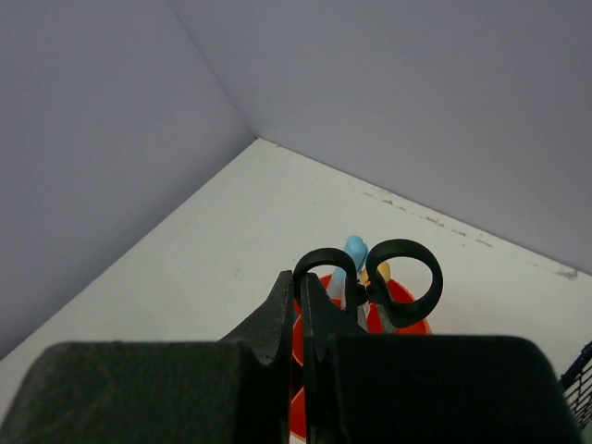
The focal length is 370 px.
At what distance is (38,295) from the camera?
73.9 cm

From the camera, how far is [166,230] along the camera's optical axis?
0.741 meters

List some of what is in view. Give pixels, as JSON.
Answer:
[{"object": "cup", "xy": [297, 407]}]

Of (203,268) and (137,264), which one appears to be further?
(137,264)

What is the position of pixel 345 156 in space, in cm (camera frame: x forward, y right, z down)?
(56.1, 6.9, -10.4)

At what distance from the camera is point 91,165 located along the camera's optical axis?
705mm

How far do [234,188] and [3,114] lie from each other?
40.5 centimetres

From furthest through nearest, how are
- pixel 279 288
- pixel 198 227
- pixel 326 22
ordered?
pixel 198 227
pixel 326 22
pixel 279 288

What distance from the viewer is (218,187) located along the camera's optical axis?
0.763 metres

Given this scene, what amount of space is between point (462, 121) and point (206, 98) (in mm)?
595

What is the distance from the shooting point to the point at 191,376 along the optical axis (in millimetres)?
32

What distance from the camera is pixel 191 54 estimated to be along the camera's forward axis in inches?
28.73

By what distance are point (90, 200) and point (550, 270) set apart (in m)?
0.772

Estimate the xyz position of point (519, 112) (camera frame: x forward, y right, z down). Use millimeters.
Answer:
(280, 170, -87)

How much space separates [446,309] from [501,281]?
0.062 meters

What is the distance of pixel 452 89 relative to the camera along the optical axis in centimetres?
31.5

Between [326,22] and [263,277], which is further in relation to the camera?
[263,277]

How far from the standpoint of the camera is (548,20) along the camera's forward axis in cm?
22.3
